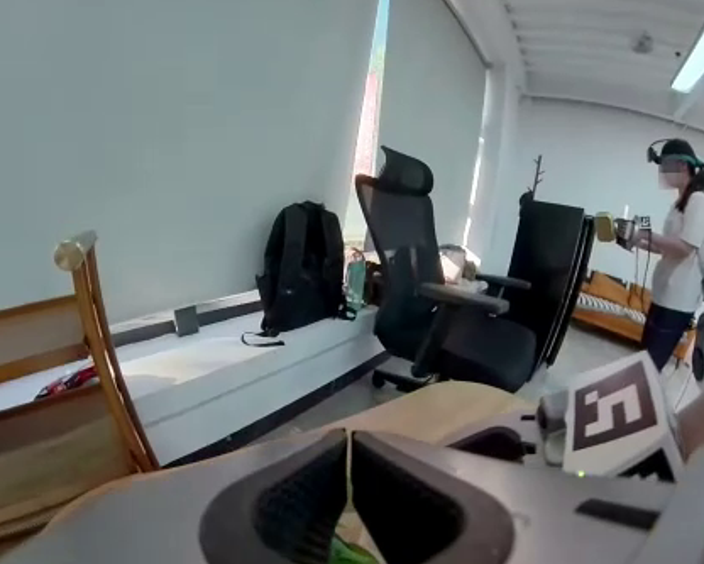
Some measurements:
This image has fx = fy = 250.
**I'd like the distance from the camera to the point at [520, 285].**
About 103.6 centimetres.

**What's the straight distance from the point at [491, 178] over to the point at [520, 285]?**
About 198.4 centimetres.

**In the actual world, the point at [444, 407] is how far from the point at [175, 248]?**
About 91.2 centimetres.

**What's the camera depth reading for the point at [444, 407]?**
About 54.3 centimetres.

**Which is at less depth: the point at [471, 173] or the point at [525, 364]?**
The point at [525, 364].

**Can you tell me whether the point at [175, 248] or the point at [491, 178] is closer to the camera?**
The point at [175, 248].

